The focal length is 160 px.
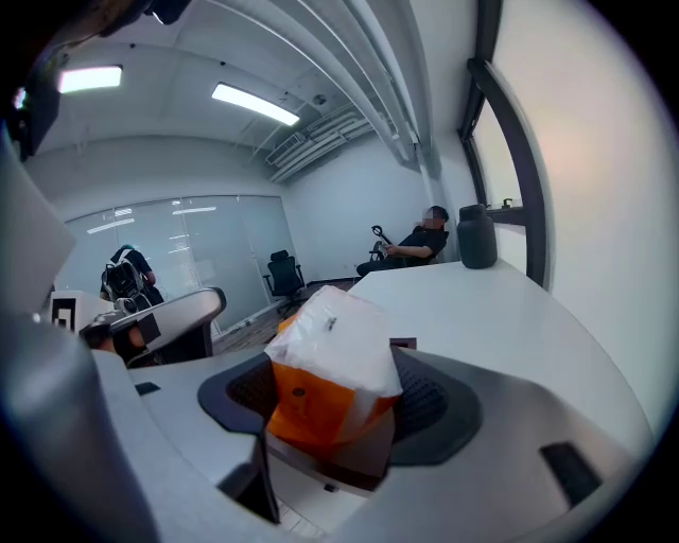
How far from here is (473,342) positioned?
20.7 centimetres

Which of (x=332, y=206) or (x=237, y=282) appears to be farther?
(x=332, y=206)

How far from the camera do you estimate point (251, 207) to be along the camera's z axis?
116.74 inches

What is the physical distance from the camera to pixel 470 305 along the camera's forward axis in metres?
0.304

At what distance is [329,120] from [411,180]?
5.881ft

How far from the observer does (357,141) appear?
2590 millimetres

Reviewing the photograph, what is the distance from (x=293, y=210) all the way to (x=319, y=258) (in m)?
1.335

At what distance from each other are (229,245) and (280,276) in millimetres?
1107

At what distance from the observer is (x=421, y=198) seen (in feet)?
7.934

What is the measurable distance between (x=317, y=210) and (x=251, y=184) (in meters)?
1.552

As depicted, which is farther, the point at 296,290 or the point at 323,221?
the point at 323,221

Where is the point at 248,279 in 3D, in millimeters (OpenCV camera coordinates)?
(-1743, 191, 2819)

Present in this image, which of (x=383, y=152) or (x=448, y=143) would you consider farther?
(x=383, y=152)

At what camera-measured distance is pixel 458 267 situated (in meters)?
0.552

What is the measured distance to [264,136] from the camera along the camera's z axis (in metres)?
2.470

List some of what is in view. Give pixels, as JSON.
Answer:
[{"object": "pack", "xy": [330, 362]}]

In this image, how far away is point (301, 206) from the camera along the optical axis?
3.523 m

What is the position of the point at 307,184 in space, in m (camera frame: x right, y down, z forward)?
(-0.739, -1.923, 3.314)
